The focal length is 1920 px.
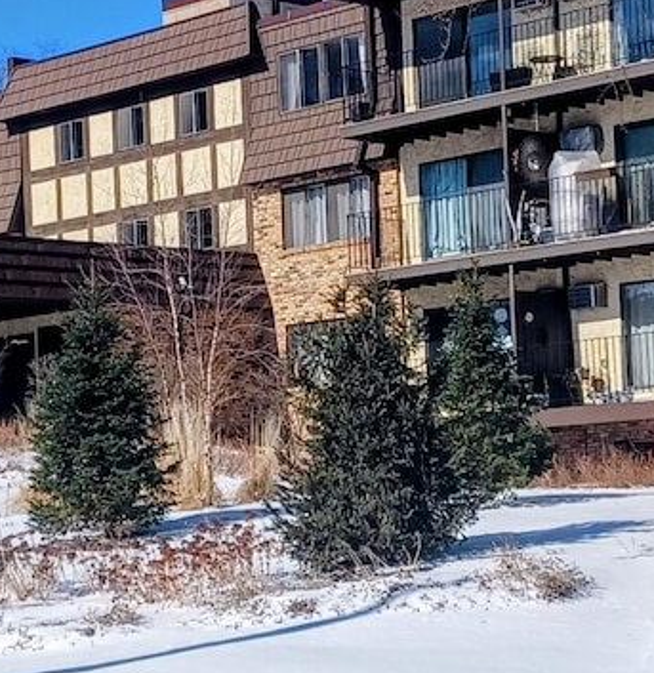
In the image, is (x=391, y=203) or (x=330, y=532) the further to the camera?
(x=391, y=203)

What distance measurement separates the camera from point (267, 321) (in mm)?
37289

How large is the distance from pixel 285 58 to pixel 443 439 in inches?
878

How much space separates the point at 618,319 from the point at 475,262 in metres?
2.73

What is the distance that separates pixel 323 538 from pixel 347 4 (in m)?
22.1

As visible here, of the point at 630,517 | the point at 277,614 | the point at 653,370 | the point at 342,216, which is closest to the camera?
the point at 277,614

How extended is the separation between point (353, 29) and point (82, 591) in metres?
21.4

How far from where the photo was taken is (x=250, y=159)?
37.7 m

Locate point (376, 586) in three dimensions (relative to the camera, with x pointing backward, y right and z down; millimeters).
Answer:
(-14245, 363, 1836)

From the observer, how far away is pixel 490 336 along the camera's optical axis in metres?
23.7

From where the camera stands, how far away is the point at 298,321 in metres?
36.9

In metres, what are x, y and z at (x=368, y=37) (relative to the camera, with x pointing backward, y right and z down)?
(-35.26, 0.78, -5.52)

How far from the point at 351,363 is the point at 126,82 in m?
25.0

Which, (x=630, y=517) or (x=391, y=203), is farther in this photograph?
(x=391, y=203)

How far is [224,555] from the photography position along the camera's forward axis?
52.5 feet

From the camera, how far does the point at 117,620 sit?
13.8 m

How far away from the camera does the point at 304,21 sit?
36.8 metres

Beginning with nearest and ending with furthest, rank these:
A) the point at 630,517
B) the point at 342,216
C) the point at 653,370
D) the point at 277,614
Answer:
the point at 277,614, the point at 630,517, the point at 653,370, the point at 342,216

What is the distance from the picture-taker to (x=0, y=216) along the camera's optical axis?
4219cm

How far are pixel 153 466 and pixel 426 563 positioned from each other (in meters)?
4.95

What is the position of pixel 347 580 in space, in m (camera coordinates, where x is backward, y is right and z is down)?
(-14.76, 0.16, 1.86)

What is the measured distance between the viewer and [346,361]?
15691mm
